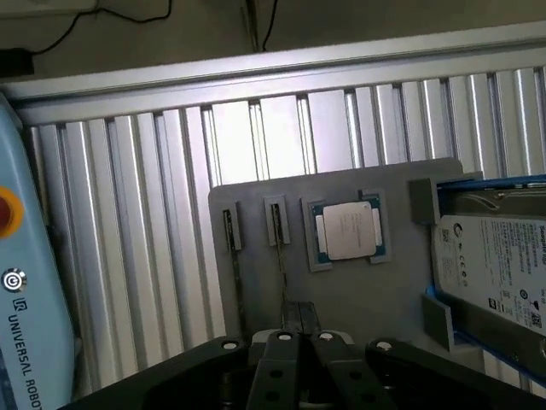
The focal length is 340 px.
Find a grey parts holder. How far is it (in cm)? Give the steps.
Pixel: (364, 299)
Edge pixels: (214, 236), (429, 253)
Apparent size = √((429 − 214)² + (253 − 236)²) = 216 px
True size ≈ 17.5 cm
Depth = focal length × true size / apparent size = 340 × 17.5 / 216 = 27.5 cm
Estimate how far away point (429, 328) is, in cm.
26.3
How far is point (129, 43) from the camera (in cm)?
113.2
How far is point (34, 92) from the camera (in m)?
0.273
